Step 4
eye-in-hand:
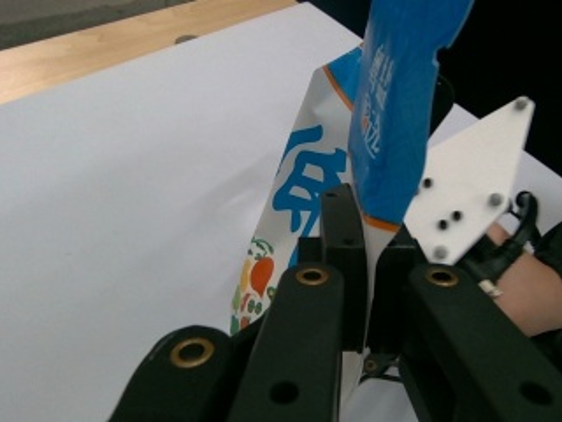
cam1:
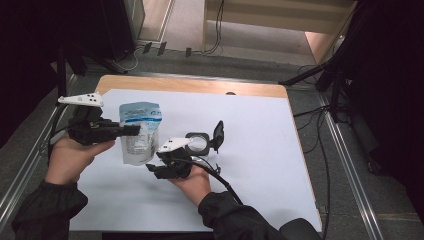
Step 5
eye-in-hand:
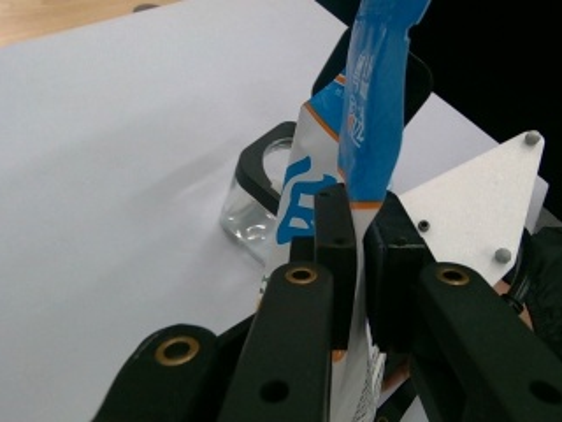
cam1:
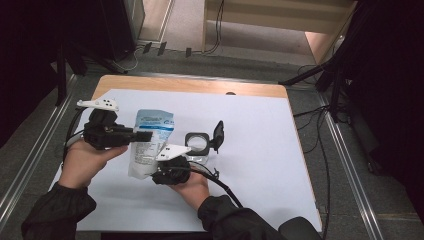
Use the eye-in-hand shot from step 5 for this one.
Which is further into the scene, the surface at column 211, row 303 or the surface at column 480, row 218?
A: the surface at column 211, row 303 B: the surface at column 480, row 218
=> A
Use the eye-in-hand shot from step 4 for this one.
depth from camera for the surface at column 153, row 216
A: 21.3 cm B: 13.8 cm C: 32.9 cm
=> C
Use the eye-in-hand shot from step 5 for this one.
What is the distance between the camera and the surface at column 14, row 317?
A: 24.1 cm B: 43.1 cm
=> A
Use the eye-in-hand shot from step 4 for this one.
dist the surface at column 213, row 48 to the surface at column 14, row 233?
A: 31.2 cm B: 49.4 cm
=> A
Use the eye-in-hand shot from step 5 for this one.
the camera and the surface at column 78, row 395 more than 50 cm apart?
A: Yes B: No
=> B
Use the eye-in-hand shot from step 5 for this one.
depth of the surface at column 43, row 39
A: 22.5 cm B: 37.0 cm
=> B
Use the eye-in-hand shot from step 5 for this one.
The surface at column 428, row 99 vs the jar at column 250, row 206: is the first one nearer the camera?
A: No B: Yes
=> A
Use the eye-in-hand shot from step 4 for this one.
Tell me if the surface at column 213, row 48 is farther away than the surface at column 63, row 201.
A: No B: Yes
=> B
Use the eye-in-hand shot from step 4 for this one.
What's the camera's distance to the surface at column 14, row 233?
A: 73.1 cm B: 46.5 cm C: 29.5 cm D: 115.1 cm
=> C
